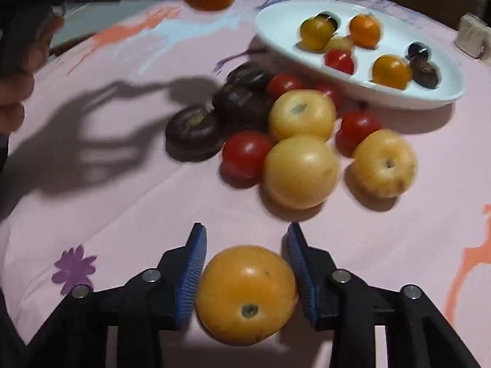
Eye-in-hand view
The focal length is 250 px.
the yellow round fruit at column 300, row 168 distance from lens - 11.8 cm
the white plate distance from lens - 27.0 cm
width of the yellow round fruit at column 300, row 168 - 3.9 cm
